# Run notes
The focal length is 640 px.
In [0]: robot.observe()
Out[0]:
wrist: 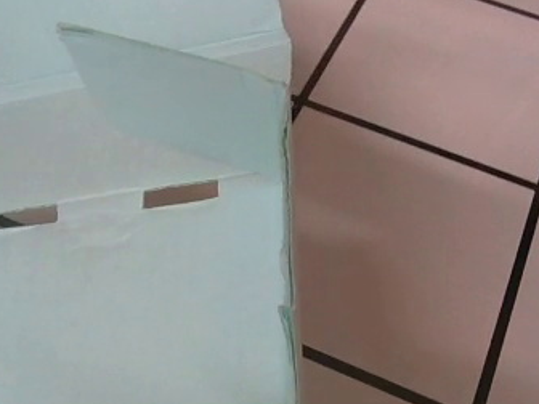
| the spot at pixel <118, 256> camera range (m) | 0.15 |
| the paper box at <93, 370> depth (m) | 0.14 |
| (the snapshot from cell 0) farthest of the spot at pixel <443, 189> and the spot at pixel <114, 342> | spot at pixel <443, 189> |
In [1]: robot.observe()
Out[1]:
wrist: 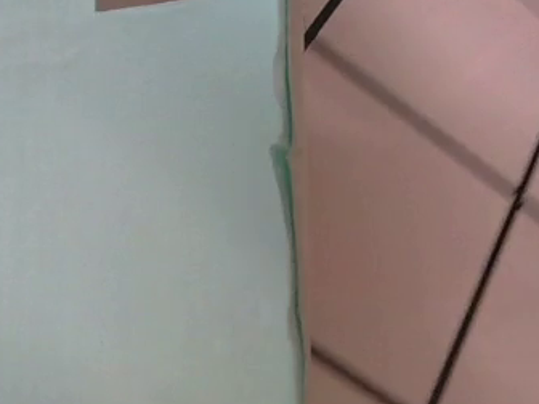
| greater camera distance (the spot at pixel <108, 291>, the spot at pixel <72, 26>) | spot at pixel <72, 26> |
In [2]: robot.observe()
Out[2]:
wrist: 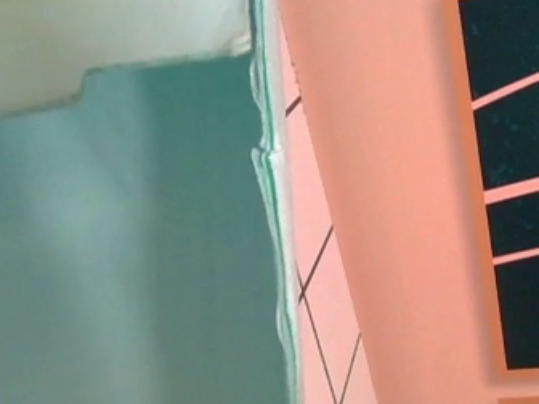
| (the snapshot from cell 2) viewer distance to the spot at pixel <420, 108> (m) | 0.47 |
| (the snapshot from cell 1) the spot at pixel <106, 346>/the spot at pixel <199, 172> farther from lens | spot at pixel <199, 172> |
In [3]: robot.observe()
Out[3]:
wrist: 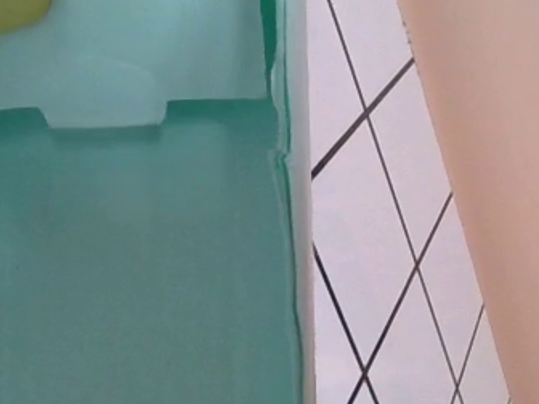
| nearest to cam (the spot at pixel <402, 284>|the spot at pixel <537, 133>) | spot at pixel <402, 284> |
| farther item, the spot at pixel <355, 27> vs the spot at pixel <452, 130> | spot at pixel <452, 130> |
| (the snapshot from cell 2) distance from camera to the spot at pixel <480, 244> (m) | 0.50 |
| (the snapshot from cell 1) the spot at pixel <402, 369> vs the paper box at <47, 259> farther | spot at pixel <402, 369> |
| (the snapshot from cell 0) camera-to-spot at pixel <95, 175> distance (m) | 0.16 |
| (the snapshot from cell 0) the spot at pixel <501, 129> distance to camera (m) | 0.26 |
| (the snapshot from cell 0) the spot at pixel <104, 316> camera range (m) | 0.15 |
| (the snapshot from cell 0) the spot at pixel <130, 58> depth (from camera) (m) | 0.15 |
